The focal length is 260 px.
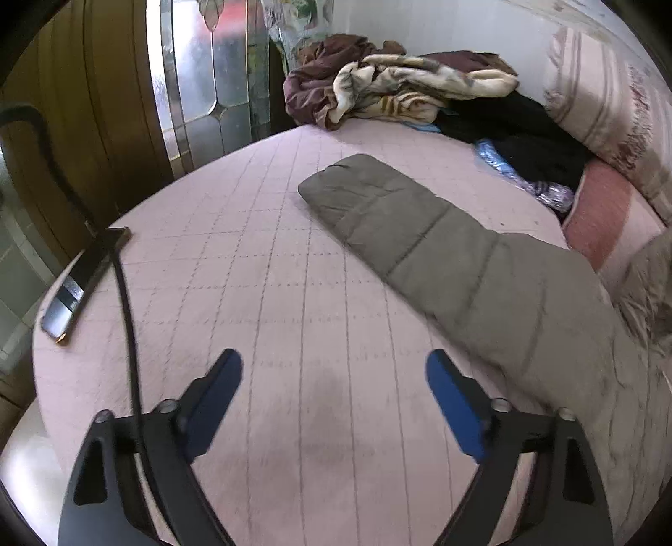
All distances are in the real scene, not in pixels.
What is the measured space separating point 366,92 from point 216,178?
0.319m

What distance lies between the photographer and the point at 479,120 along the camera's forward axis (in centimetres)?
42.1

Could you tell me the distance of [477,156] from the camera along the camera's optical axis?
0.412m

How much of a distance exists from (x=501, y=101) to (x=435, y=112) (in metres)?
0.167

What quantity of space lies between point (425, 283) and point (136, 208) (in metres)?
0.375

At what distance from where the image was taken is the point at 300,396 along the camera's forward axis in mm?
163

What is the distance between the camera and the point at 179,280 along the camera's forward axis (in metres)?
0.209

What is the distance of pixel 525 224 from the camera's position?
316mm

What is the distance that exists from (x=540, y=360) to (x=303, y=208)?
0.276 m

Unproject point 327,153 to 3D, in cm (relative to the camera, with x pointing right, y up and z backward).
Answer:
(-1.0, 19.4, -36.2)

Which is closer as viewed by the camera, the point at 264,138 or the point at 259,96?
the point at 259,96

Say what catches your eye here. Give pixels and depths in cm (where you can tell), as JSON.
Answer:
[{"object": "jacket", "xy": [441, 240], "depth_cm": 24.2}, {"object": "phone", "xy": [80, 286]}, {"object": "bedspread", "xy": [252, 261], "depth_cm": 23.0}]

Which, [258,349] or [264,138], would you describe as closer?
[258,349]

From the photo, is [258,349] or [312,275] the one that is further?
[312,275]

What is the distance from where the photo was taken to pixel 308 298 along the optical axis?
211mm

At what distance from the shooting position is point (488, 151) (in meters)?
0.397

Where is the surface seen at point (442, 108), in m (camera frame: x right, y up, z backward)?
(0.239, 0.379, -0.438)

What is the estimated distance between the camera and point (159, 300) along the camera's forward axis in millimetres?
194
